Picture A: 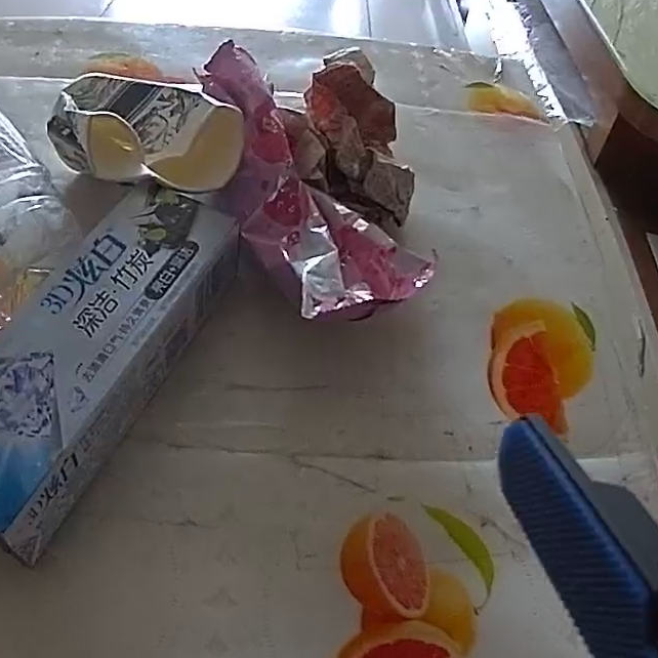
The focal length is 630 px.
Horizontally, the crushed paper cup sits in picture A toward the left.
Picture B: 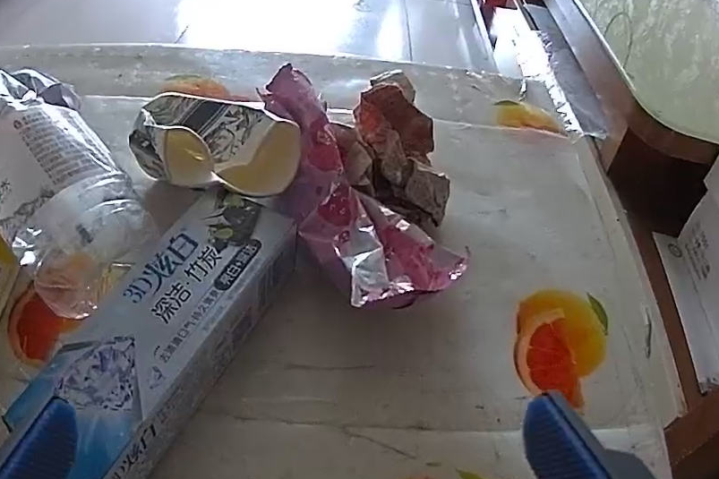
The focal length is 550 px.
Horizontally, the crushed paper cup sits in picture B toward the left.
